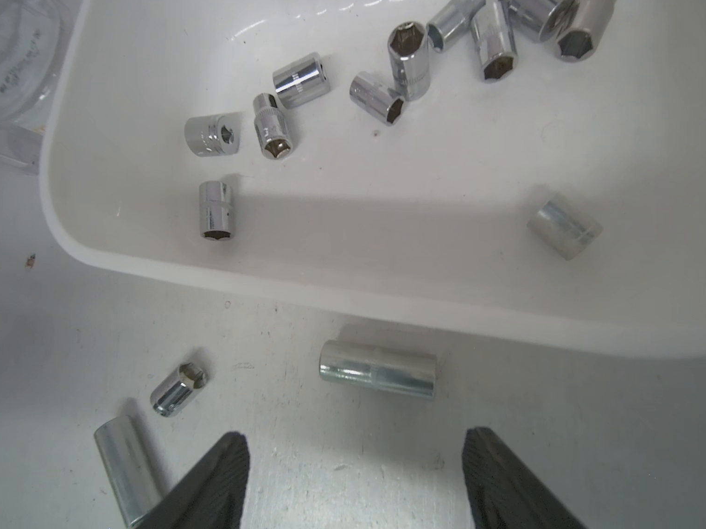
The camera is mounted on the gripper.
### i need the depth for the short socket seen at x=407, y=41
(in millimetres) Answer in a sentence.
The camera is 136 mm from the short socket seen at x=407, y=41.

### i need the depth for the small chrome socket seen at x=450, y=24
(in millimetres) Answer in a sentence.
The camera is 143 mm from the small chrome socket seen at x=450, y=24.

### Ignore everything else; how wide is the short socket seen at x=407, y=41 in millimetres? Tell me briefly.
Probably around 17 mm.

